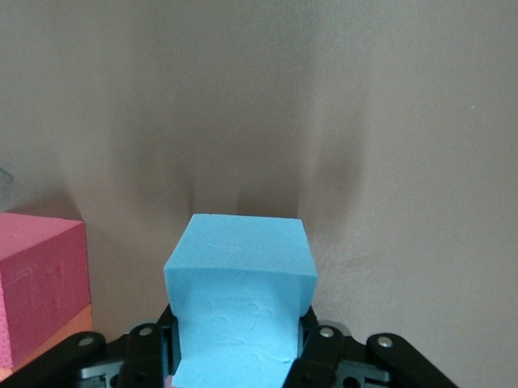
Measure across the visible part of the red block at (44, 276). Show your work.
Actual span ≈ 7.4 cm
Edge pixels: (44, 217), (44, 340)
Span in pixels = 340 - 217 = 123 px
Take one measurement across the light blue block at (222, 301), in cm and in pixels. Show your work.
Actual span ≈ 5.6 cm
Edge pixels: (170, 301), (310, 301)
Span in pixels = 310 - 170 = 140 px
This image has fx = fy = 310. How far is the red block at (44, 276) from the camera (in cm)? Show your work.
Distance from the camera = focal length * actual span / span in pixels = 310 * 7.4 / 123 = 18.7 cm
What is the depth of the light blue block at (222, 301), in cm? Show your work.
Distance from the camera = focal length * actual span / span in pixels = 310 * 5.6 / 140 = 12.4 cm
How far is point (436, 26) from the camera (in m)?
0.154
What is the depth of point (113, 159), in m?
0.191
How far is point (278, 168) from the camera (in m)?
0.180
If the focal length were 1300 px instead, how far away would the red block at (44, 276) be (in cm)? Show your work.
Distance from the camera = focal length * actual span / span in pixels = 1300 * 7.4 / 123 = 78.2 cm
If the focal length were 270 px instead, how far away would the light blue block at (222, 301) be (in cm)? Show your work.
Distance from the camera = focal length * actual span / span in pixels = 270 * 5.6 / 140 = 10.8 cm
